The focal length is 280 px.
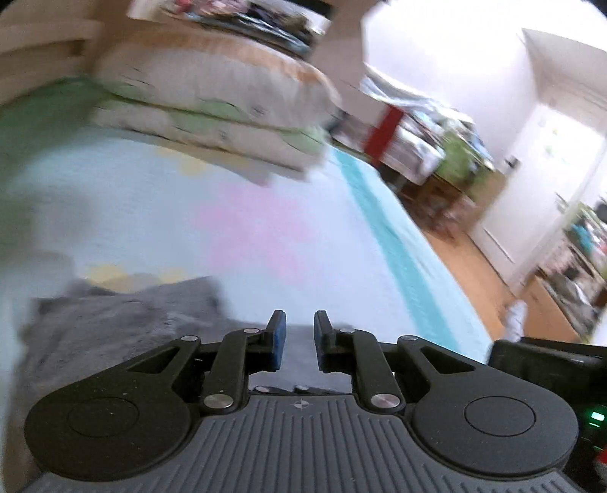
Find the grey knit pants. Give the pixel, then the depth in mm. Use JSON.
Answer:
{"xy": [114, 322], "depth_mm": 232}

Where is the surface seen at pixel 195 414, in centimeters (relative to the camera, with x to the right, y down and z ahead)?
(-2.6, 3.9, 5.6)

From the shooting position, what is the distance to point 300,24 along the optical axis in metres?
1.112

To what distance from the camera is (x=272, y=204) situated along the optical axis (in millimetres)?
571

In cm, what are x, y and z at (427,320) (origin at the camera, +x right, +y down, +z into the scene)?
(24.5, 13.6, 50.2)

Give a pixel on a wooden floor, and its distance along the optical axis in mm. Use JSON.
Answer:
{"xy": [466, 270], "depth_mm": 1764}

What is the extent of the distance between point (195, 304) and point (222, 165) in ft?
1.268

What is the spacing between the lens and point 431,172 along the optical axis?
5.326ft

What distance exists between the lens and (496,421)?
4.4 centimetres

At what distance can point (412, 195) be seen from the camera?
1.827 metres

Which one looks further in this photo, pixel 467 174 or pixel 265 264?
pixel 467 174

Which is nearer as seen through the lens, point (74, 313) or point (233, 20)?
point (74, 313)

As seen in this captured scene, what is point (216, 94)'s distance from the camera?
1.777ft

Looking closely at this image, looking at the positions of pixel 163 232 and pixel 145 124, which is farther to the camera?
pixel 145 124

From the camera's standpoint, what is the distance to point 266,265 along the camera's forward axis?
0.429 meters

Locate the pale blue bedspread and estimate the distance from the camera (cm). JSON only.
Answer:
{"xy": [152, 212], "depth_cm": 39.5}

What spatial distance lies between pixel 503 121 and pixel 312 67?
89.94 inches

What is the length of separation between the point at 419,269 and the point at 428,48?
182.0 centimetres

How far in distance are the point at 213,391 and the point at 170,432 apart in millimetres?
18

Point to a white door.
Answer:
(546, 182)

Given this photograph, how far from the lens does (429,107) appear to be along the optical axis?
1.577m
